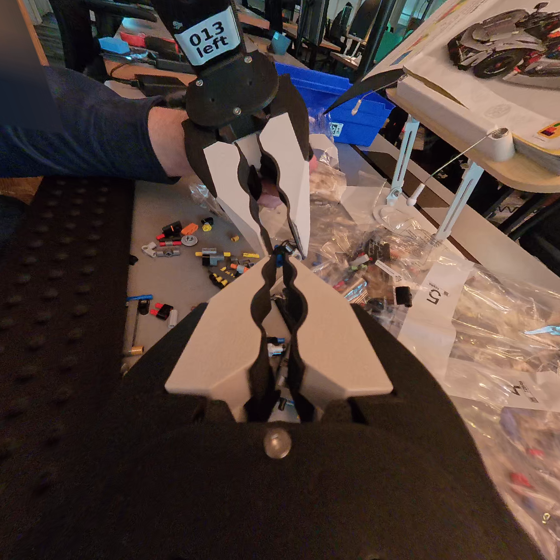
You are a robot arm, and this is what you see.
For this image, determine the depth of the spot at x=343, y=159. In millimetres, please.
567 millimetres
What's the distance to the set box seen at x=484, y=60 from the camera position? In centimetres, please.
26.5 centimetres
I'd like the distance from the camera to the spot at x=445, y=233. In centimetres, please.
36.0 centimetres
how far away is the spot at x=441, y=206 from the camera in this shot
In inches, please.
20.3 inches
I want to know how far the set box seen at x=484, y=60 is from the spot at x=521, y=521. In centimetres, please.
43.1 centimetres
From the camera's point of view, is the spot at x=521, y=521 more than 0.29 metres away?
no
